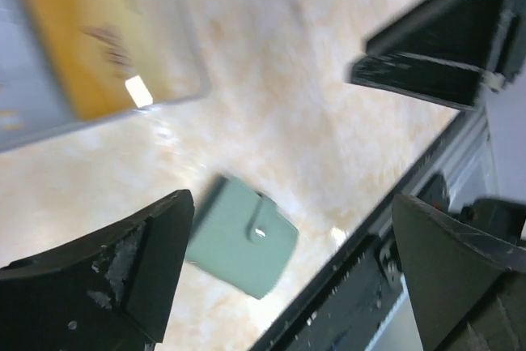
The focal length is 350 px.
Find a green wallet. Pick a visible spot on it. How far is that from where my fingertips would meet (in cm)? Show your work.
Where the fingertips would meet: at (289, 202), depth ≈ 14.9 cm
Green wallet: at (242, 243), depth ≈ 31.0 cm
Ahead = object depth - fingertip depth = 31.0 - 14.9 = 16.1 cm
Right of the fingertips ≈ -4.2 cm
Down from the fingertips ≈ 5.8 cm
Total distance = sqrt(ahead^2 + right^2 + down^2) = sqrt(16.1^2 + (-4.2)^2 + 5.8^2) = 17.6 cm
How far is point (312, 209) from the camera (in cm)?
38.8
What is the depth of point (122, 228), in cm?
9.8
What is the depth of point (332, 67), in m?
0.395
